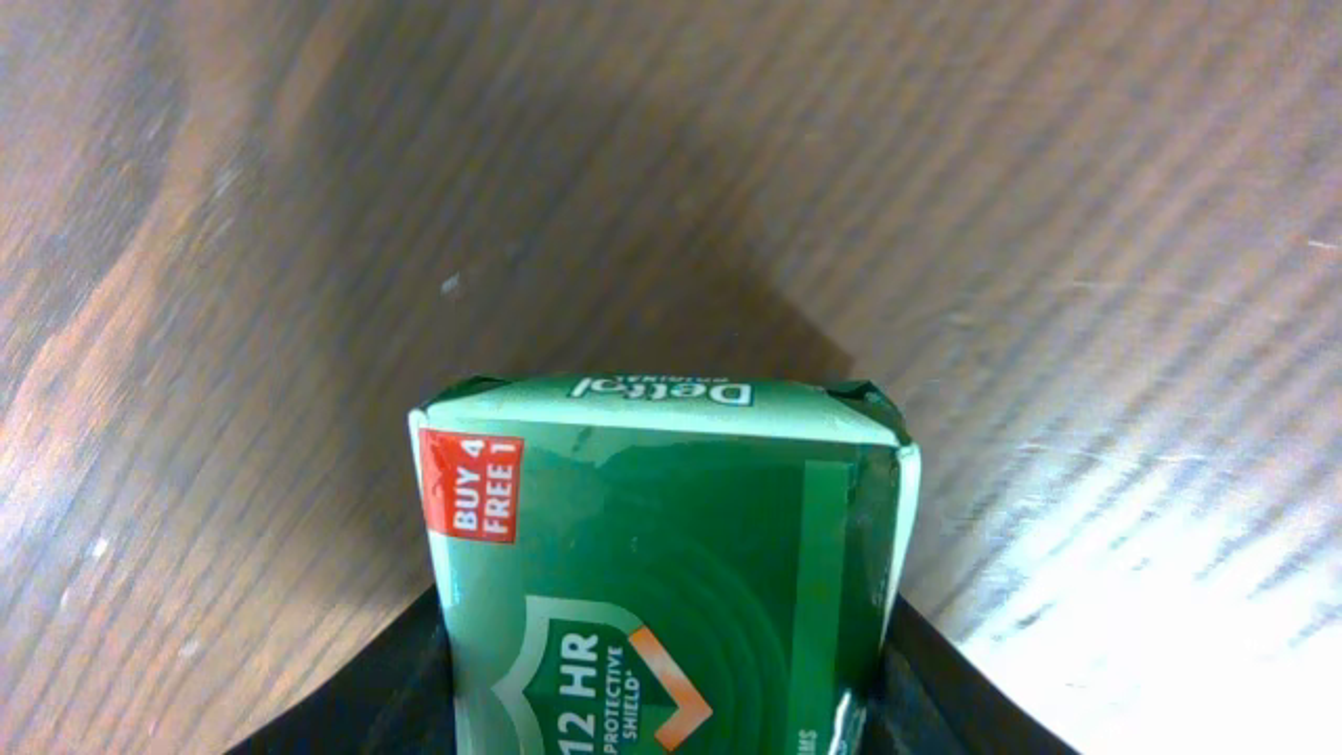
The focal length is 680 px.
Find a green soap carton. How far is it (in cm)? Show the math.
Pixel: (667, 514)
Edge pixels: (435, 565), (900, 565)
Size in pixels = 900 - 435 = 465 px
True size: about 4.5 cm
Depth = focal length * true size / size in pixels = 680 * 4.5 / 465 = 6.6 cm
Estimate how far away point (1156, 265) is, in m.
0.083
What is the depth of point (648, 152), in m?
0.090
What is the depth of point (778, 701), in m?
0.066
